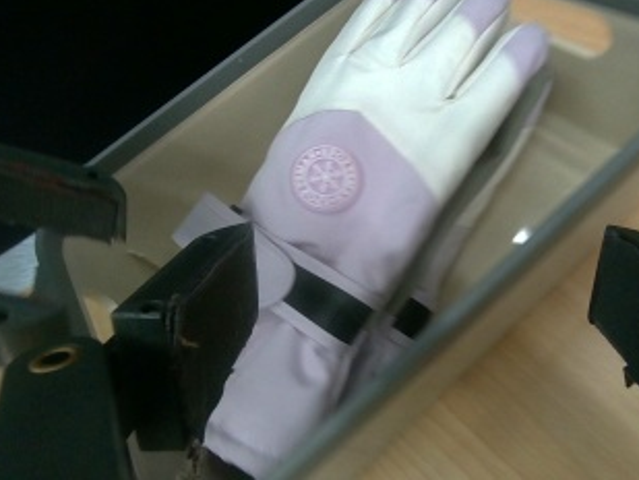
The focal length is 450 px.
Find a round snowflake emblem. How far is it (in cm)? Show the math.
Pixel: (327, 178)
Edge pixels: (292, 178), (360, 178)
Size in pixels = 360 − 292 = 68 px
Actual size ≈ 2.9 cm
Depth = focal length × actual size / size in pixels = 450 × 2.9 / 68 = 19.2 cm
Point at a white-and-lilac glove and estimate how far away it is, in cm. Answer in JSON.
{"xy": [424, 71], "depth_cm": 19.6}
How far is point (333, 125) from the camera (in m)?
0.197
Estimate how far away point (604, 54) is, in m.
0.211
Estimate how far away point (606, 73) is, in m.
0.217
